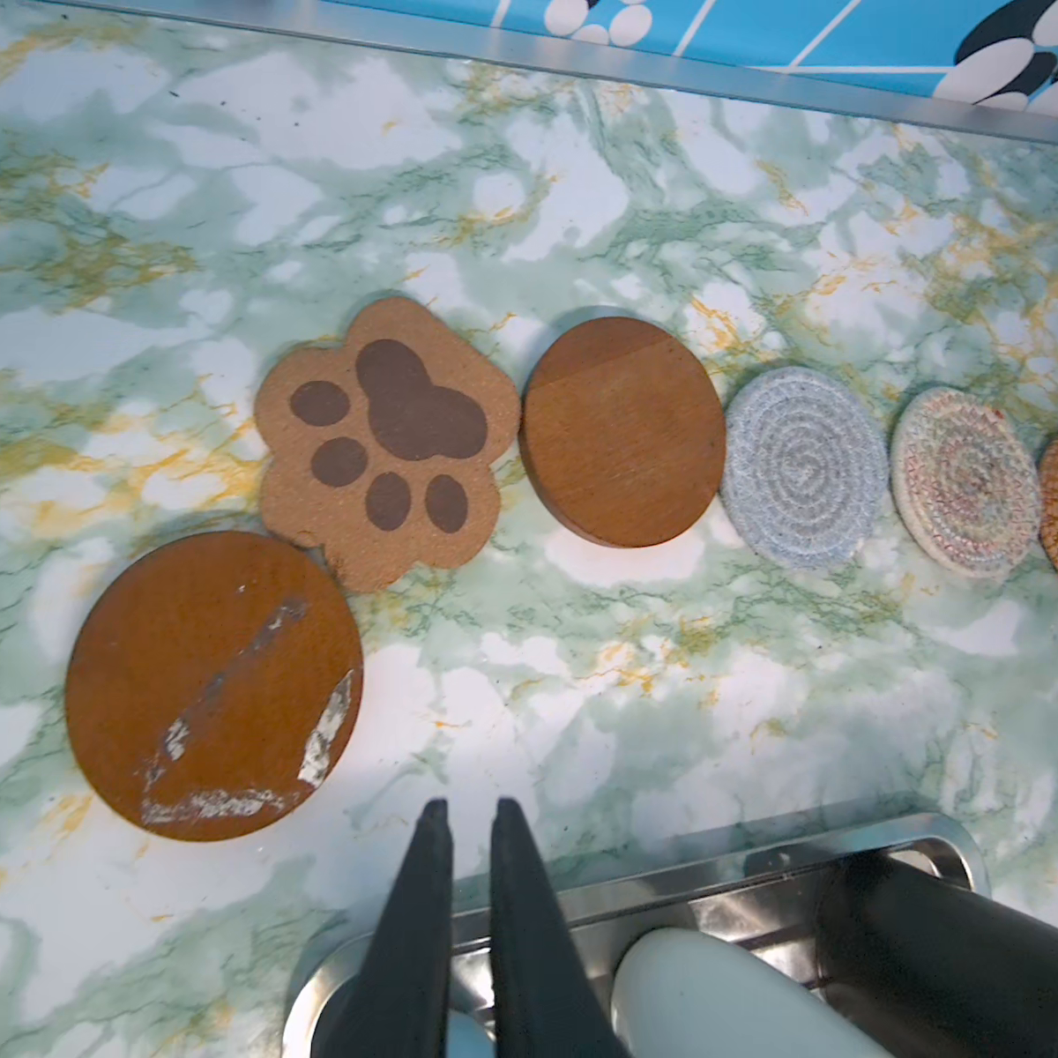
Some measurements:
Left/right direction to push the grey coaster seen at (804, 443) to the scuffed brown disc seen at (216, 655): left.
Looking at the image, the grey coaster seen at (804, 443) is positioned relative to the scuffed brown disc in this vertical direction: up.
